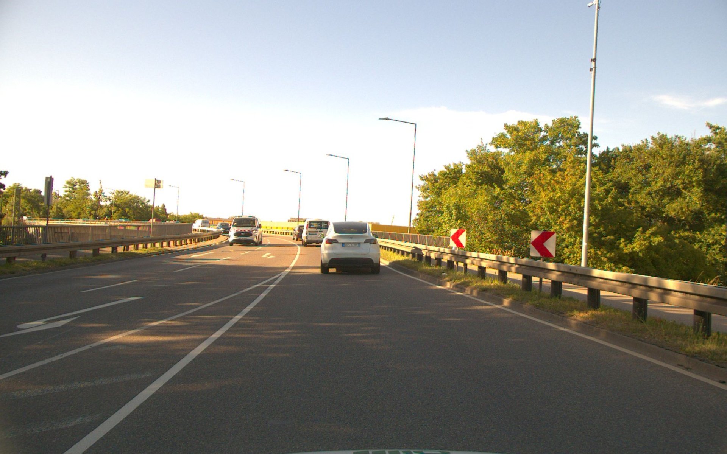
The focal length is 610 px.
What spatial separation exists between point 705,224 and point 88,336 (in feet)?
119

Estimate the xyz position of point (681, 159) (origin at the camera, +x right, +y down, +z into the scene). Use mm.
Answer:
(18360, -3606, 35965)

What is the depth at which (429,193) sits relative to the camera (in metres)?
44.4

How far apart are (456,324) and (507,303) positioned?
2.83 meters

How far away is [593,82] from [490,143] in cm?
2725

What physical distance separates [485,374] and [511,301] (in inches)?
224

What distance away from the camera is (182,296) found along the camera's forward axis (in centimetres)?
1324

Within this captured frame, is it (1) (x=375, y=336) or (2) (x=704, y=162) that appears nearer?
(1) (x=375, y=336)

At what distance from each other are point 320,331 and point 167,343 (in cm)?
217

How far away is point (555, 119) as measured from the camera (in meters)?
41.7

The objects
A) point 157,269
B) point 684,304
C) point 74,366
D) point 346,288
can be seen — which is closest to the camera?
point 74,366

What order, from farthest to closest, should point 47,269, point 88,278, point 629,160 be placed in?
point 629,160 > point 47,269 > point 88,278

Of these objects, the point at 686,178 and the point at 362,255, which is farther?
the point at 686,178

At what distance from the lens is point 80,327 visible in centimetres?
908

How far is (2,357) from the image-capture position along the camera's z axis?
282 inches

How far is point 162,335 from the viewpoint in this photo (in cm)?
851

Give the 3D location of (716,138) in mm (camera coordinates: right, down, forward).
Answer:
(24758, -5799, 43632)

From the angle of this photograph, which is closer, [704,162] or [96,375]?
[96,375]

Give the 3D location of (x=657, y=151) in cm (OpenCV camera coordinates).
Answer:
(1757, -420, 3727)

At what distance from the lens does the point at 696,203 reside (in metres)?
34.3

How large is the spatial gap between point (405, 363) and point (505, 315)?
14.1 ft

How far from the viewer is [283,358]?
282 inches

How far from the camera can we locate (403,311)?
1102 centimetres
